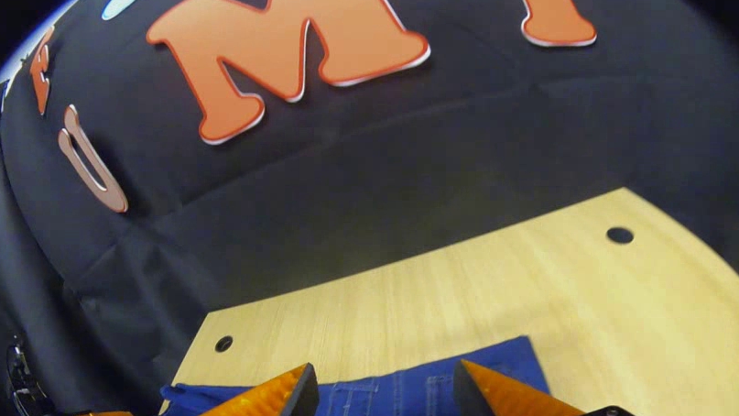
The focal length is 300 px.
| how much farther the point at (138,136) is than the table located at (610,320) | 16 centimeters |
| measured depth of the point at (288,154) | 43 centimeters |
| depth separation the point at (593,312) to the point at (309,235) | 24 centimeters |
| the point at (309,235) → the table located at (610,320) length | 49 centimeters |
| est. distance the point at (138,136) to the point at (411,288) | 59 centimeters |
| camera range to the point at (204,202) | 47 centimeters |
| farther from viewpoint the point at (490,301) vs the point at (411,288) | The point at (411,288) |
